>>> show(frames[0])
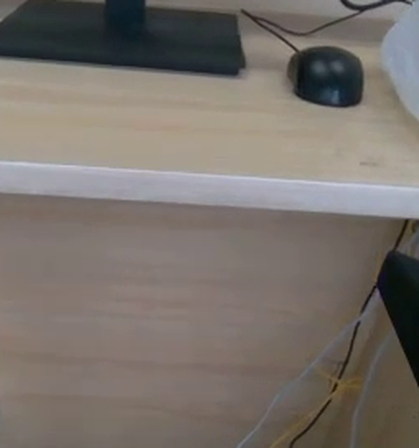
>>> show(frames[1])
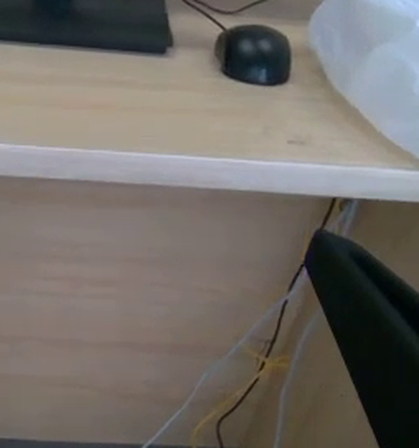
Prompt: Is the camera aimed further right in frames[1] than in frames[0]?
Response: yes

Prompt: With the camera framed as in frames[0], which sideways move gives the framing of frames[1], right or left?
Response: right

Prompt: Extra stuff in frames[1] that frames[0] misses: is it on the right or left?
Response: right

